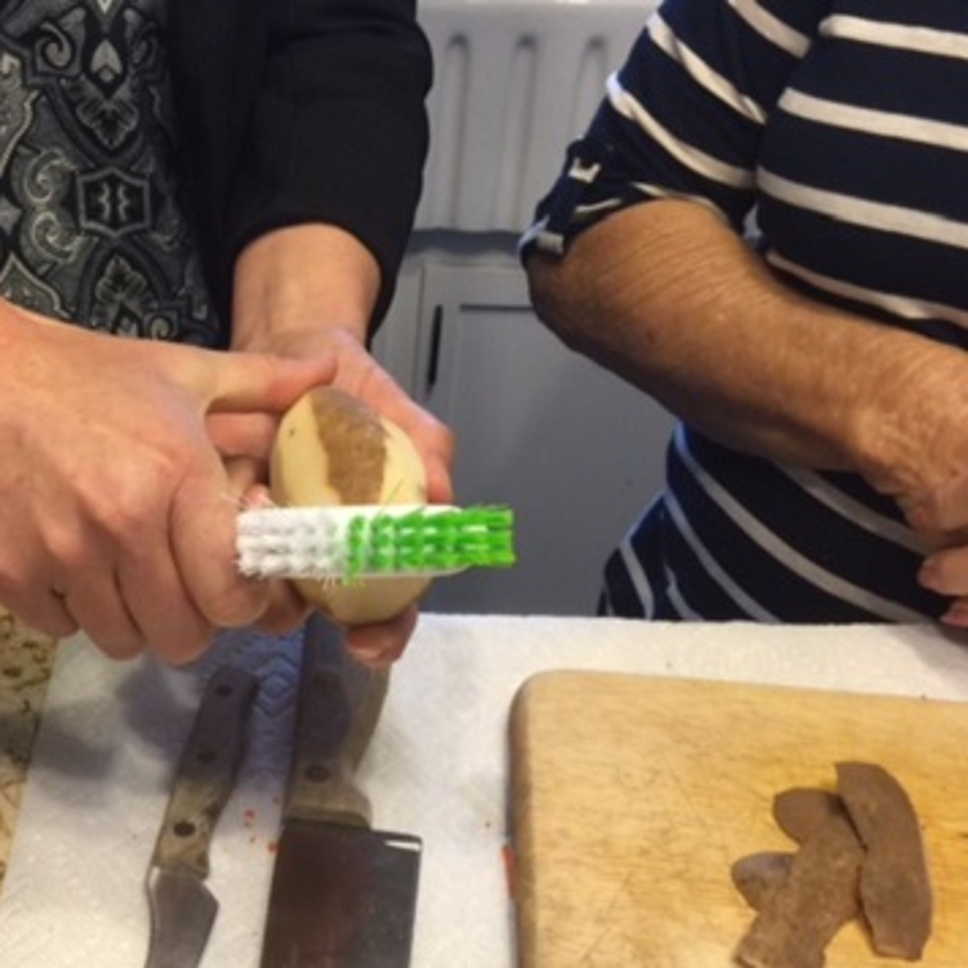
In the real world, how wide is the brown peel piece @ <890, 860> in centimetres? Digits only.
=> 2.3
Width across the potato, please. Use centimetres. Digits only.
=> 5.4
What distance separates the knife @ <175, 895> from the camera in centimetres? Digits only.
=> 86.4
